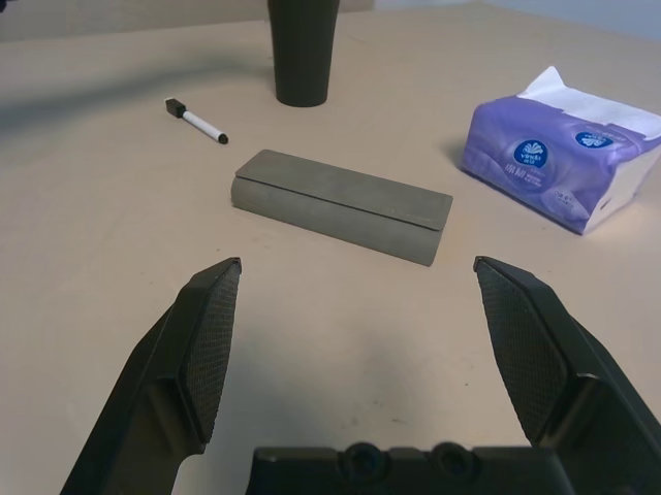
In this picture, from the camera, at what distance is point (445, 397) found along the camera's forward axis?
208 millimetres

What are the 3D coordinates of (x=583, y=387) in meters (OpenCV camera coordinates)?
(0.049, 0.027, 0.076)

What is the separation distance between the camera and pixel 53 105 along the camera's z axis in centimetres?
45.2

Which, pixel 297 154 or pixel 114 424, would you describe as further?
pixel 297 154

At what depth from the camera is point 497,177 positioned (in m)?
0.350

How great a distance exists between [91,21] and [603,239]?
89.7 centimetres

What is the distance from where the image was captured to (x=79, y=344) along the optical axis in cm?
22.2

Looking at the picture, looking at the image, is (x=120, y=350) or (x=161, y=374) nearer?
(x=161, y=374)

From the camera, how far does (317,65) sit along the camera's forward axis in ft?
1.493

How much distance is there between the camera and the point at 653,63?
673 millimetres

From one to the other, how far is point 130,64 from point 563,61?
68.8cm

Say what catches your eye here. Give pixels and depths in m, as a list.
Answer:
- case (341, 205): 0.285 m

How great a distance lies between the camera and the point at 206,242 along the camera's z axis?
0.290 meters

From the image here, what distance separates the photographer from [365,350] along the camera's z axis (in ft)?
0.746

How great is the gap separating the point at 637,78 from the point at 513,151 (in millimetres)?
458

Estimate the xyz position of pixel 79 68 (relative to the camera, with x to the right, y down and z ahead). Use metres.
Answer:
(-0.334, -0.245, 0.551)

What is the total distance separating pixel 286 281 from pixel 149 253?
0.098 m
